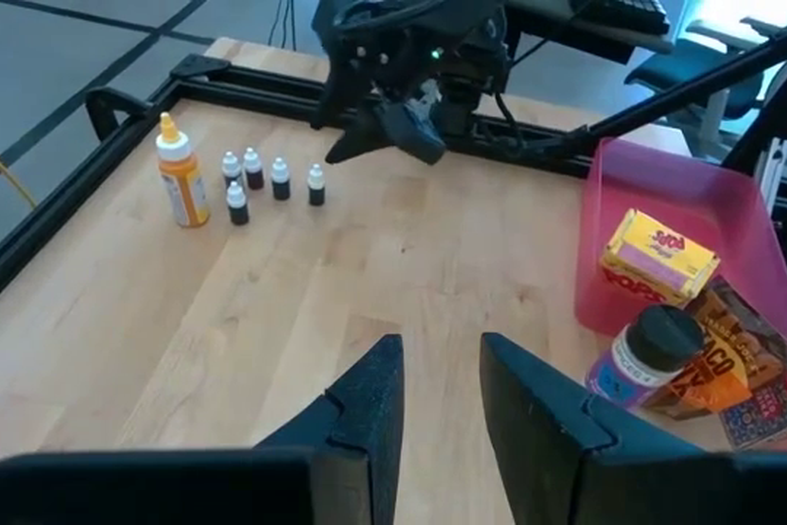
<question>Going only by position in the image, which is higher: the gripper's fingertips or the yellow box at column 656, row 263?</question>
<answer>the yellow box at column 656, row 263</answer>
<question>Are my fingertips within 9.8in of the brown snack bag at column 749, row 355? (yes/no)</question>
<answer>no</answer>
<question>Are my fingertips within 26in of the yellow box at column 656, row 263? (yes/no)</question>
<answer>yes</answer>
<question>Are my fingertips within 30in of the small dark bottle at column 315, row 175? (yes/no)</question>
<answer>yes</answer>
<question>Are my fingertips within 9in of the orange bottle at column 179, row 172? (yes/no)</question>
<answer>no</answer>
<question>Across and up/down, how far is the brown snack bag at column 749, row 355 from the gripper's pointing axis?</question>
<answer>right by 9.6in, down by 4.6in</answer>
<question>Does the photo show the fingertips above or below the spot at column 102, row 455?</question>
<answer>above</answer>
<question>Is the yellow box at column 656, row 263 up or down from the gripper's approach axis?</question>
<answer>down</answer>
